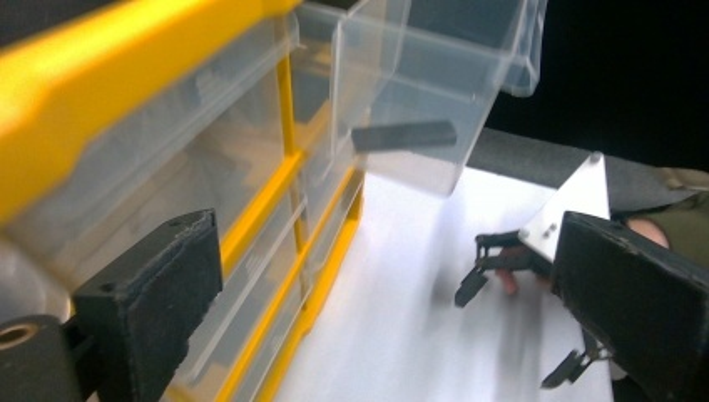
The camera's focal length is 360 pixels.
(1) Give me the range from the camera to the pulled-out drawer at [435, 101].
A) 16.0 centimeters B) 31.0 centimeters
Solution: A) 16.0 centimeters
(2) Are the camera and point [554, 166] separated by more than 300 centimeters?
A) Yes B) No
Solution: B) No
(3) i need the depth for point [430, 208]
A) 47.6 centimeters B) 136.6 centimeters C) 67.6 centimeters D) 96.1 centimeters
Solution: A) 47.6 centimeters
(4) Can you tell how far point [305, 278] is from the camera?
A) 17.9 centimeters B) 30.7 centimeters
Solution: B) 30.7 centimeters
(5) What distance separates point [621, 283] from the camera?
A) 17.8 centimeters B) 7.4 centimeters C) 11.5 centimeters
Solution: B) 7.4 centimeters
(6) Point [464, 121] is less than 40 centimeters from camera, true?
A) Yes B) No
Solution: A) Yes
